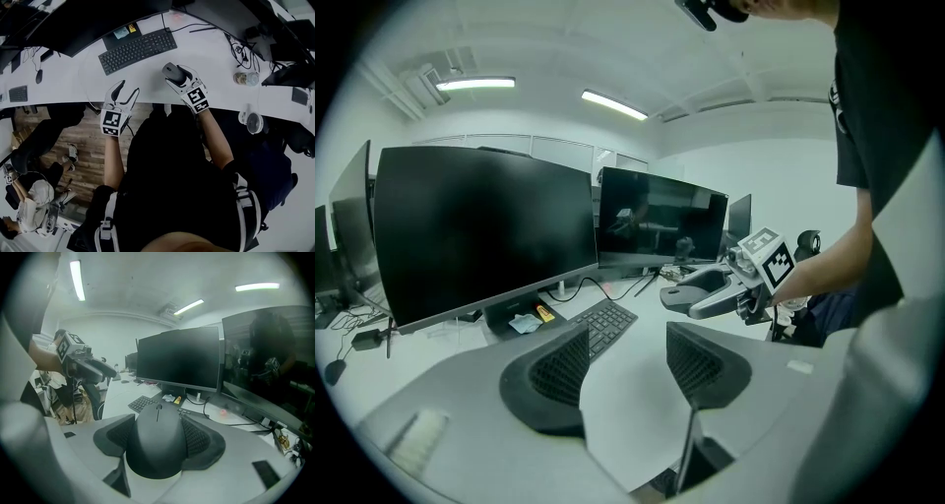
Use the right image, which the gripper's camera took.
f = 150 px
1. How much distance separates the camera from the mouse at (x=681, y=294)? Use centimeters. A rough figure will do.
Approximately 23 centimeters
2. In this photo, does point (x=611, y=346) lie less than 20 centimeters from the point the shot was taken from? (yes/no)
No
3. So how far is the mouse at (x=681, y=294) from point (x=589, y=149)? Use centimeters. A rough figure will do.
Approximately 328 centimeters
